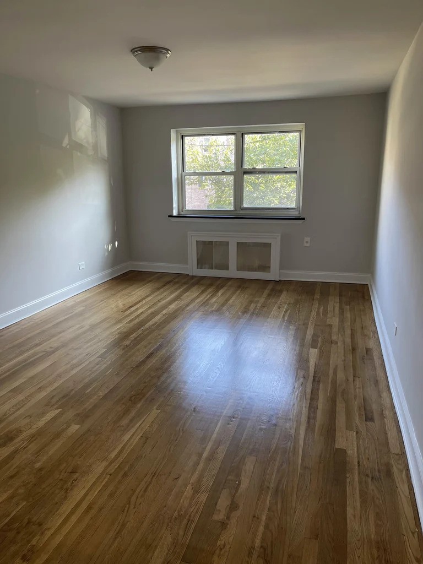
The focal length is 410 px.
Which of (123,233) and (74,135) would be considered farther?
(123,233)

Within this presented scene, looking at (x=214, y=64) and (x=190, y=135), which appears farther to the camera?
(x=190, y=135)

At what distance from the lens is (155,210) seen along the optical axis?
5918 mm

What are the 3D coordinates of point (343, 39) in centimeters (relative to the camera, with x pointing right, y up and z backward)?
(91, 167, -285)

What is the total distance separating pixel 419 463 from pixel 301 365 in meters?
1.28

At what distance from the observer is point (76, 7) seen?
2279 mm

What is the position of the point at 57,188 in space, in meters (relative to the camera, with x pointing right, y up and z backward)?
(-1.69, 1.02, -4.54)

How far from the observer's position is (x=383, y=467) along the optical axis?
1959 millimetres

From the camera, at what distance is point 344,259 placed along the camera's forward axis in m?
5.34

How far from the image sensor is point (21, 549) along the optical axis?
60.8 inches

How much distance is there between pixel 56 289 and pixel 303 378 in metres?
3.03

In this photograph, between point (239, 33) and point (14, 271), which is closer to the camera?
point (239, 33)

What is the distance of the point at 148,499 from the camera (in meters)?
1.78

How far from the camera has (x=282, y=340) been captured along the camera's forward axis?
11.5 ft

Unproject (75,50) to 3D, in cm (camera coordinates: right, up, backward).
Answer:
(-101, 171, -307)

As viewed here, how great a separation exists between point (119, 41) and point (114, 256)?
3.35 meters

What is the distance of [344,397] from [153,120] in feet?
14.8

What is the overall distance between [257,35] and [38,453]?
2830 millimetres

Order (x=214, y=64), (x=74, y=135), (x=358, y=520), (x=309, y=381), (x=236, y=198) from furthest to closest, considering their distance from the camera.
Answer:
(x=236, y=198) > (x=74, y=135) > (x=214, y=64) > (x=309, y=381) > (x=358, y=520)

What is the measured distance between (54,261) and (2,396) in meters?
2.19

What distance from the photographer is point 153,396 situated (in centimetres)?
263

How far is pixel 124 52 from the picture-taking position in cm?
308

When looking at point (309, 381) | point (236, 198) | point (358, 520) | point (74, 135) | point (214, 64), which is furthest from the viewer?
point (236, 198)
